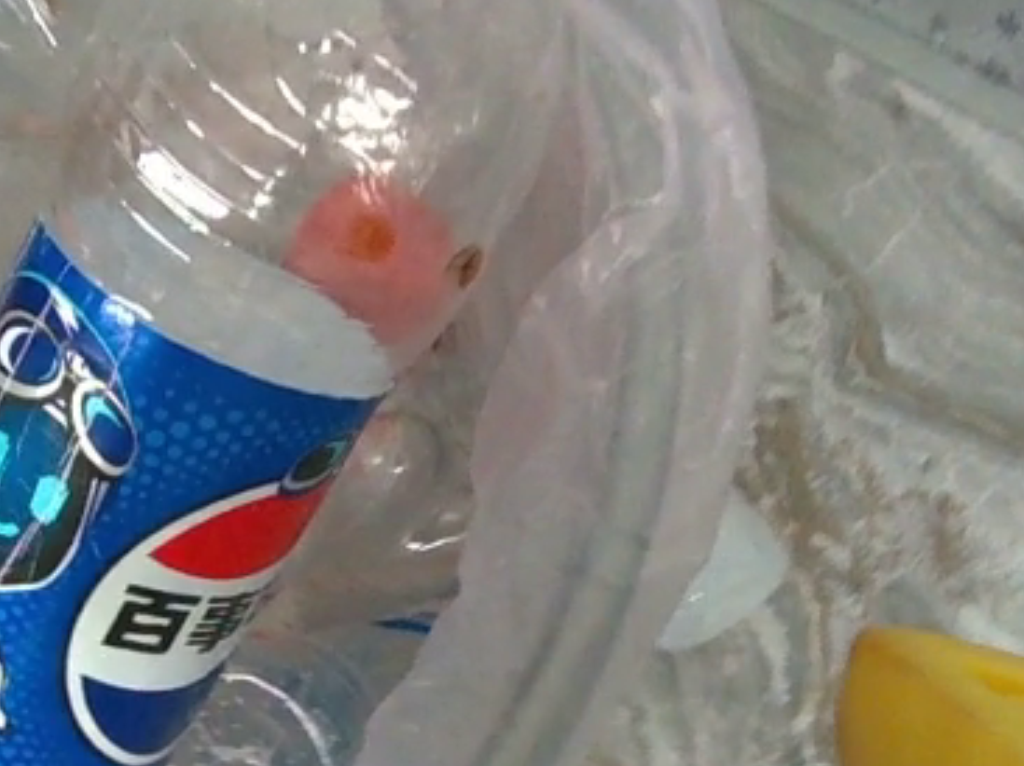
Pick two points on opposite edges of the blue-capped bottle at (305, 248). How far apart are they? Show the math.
Physical size ≈ 5.6 cm
Edges: (82, 128), (444, 323)
Apparent size = √((444 - 82)² + (323 - 128)²) = 411 px
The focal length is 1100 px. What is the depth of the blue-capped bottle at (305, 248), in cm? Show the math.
Depth = focal length · physical size / apparent size = 1100 · 5.6 / 411 = 15.0 cm
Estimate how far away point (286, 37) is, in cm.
14.1
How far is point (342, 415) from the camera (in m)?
0.15
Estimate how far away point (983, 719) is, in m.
0.07
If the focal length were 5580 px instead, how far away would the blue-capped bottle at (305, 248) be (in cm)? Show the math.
Depth = focal length · physical size / apparent size = 5580 · 5.6 / 411 = 76.0 cm
